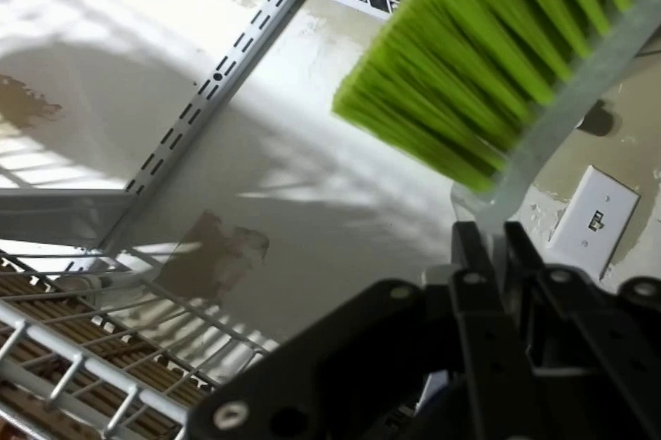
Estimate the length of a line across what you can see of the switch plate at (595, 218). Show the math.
Physical size ≈ 6.8 cm
Edge pixels: (565, 212), (618, 240)
Apparent size = √((618 - 565)² + (240 - 212)²) = 60 px
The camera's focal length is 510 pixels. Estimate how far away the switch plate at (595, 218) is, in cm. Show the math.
Depth = focal length × physical size / apparent size = 510 × 6.8 / 60 = 57.8 cm
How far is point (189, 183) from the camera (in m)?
0.547
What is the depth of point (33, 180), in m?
0.523
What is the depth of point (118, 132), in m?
0.541
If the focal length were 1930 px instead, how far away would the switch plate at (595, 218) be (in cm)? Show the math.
Depth = focal length × physical size / apparent size = 1930 × 6.8 / 60 = 218.7 cm
